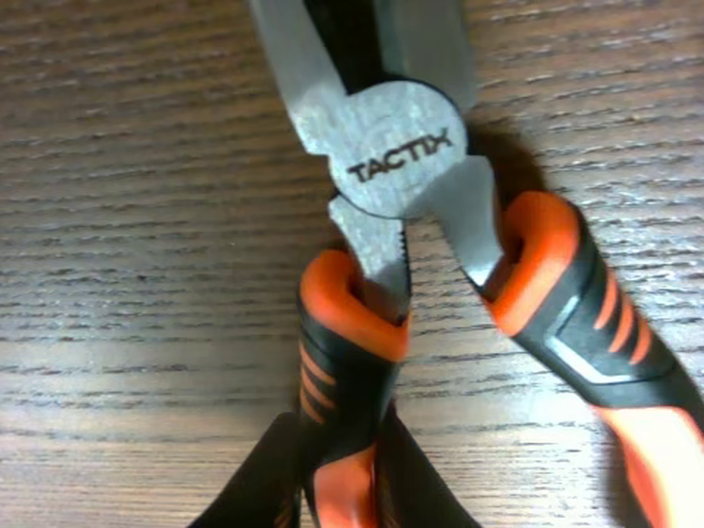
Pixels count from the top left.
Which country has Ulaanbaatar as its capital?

Mongolia

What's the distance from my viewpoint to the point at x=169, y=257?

81 millimetres.

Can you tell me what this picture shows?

A pair of Tactix pliers with orange and black handles lies open on a dark wood-grain surface, with dark gripper tips at the bottom edge.

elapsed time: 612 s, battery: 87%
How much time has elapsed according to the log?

612 s

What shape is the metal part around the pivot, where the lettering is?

Round, like a disc

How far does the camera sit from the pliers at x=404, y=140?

I'd estimate 62 millimetres.

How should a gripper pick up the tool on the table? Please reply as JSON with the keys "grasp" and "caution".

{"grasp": "close firmly around one of the cushioned handles", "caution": "the tool is hinged, so the other handle may swing as it is lifted"}

